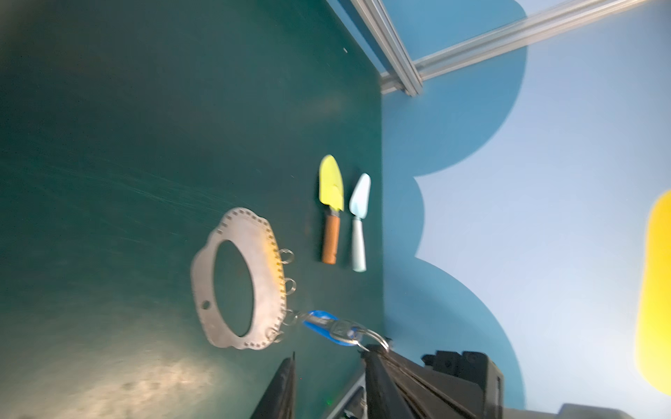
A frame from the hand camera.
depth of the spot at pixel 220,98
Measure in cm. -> 26.1 cm
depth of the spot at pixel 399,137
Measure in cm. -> 66.8 cm
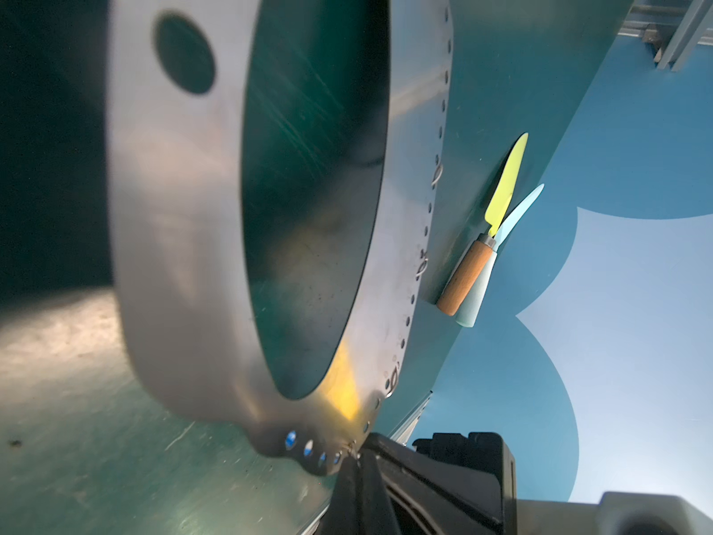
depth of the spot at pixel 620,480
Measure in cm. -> 51.2 cm
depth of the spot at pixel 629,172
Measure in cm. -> 50.2 cm
